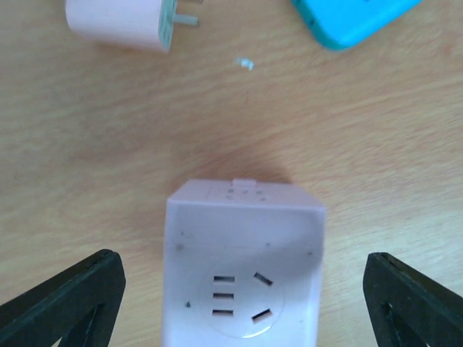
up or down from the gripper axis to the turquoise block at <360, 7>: Up.
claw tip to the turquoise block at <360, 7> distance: 5.2 in.
